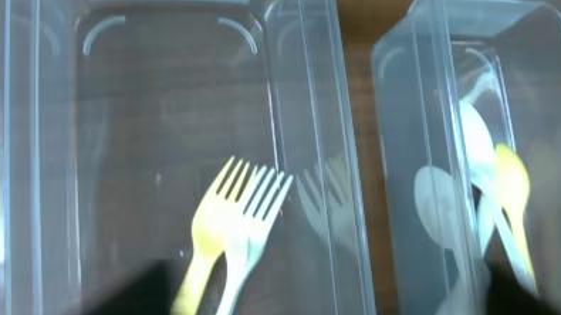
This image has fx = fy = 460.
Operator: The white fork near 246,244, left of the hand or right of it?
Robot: left
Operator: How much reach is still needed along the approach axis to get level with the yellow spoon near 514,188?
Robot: 20.2cm
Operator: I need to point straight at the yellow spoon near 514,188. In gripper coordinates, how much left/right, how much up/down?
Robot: right: 13.1cm; down: 11.6cm
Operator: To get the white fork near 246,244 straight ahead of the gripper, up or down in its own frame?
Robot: down
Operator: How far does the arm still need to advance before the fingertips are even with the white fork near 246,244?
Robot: 13.9cm
